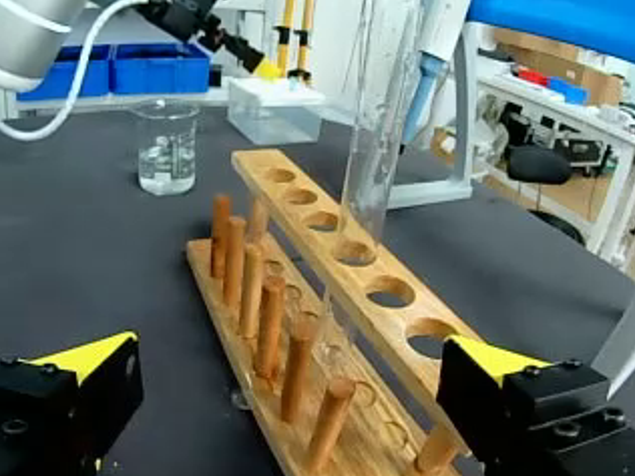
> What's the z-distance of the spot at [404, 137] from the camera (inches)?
13.8 in.
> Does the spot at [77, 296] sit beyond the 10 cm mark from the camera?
Yes.
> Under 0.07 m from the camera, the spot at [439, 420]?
No.
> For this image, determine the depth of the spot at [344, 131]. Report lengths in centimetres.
64.5 cm.
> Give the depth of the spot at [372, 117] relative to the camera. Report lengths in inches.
6.3 in.
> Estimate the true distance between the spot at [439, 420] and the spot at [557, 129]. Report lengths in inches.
127.3 in.
